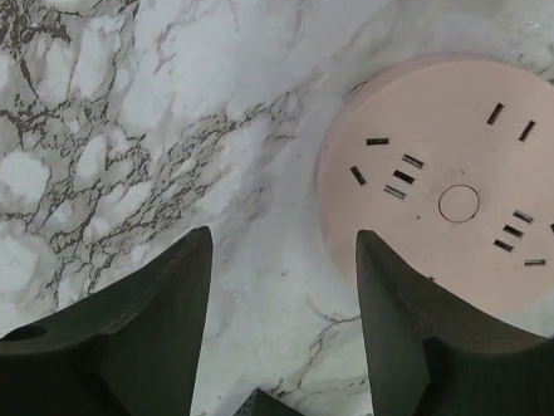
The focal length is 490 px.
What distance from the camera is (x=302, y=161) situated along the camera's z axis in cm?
20.0

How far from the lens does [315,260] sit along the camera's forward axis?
8.51 inches

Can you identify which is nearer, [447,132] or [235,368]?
[447,132]

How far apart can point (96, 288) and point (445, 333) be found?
0.629 ft

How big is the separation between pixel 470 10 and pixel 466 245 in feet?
0.285

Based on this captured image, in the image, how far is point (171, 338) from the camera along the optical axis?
107 mm

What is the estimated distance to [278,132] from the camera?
0.197 meters

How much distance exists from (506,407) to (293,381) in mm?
203

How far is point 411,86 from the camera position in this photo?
0.520 ft

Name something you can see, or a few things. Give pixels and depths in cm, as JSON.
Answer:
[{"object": "round pink socket", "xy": [459, 202], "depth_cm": 17.1}]

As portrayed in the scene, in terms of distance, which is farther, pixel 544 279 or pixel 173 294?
pixel 544 279

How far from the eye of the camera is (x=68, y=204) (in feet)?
0.710

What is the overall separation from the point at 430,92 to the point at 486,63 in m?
0.020

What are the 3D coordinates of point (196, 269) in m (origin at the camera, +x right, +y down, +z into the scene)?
(-0.020, 0.016, 0.129)

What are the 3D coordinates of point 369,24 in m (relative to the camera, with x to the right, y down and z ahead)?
(0.035, -0.069, 0.179)

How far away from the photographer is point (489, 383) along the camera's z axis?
1.85 inches

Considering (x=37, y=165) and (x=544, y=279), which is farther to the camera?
(x=37, y=165)

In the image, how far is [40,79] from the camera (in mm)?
198
